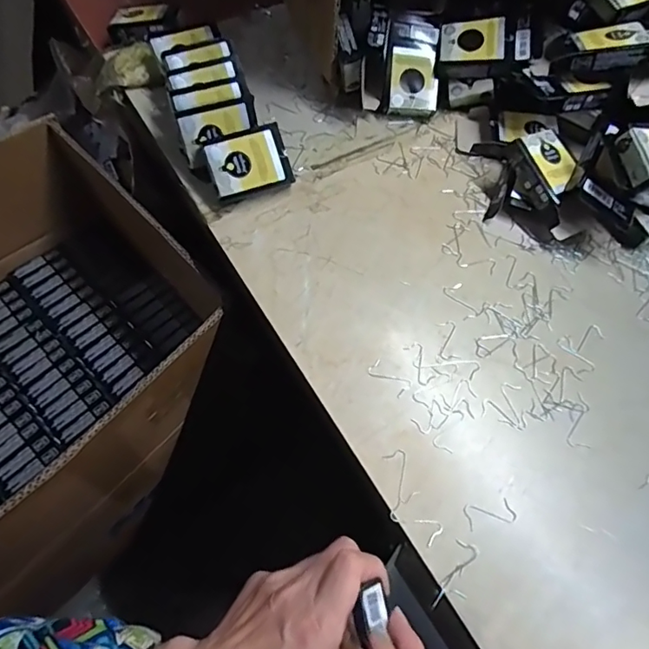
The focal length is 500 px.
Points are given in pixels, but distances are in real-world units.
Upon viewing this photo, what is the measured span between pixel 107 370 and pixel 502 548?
0.484 metres

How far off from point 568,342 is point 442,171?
0.206 m

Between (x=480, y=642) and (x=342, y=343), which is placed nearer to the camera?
(x=480, y=642)

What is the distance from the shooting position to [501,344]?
411 millimetres

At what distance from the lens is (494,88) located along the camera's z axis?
512 mm

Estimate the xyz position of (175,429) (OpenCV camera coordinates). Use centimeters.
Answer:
(-16.5, 11.7, 55.0)

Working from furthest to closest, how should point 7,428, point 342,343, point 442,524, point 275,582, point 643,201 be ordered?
point 7,428
point 643,201
point 342,343
point 442,524
point 275,582

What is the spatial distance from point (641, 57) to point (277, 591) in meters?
0.530

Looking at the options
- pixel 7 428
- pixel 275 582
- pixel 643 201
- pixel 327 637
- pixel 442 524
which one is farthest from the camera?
pixel 7 428

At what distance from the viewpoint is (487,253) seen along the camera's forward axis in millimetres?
454

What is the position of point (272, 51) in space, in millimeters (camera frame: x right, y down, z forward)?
(-60, -310, 564)

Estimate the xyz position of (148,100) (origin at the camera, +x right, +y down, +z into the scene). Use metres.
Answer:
(-0.182, -0.233, 0.515)

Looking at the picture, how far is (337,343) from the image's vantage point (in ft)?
1.320

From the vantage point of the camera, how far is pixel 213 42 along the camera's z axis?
0.493 meters

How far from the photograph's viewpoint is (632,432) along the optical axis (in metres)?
0.382

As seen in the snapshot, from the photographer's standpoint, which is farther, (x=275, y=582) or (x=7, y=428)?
(x=7, y=428)

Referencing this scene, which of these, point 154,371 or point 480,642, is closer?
point 480,642

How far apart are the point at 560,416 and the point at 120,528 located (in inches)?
21.29

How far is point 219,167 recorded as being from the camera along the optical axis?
1.435 feet

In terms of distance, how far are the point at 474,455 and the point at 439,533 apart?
2.45 inches

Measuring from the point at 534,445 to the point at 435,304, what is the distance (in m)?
0.135

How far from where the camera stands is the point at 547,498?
35.5 centimetres

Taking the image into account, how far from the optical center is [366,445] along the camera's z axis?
0.364 metres
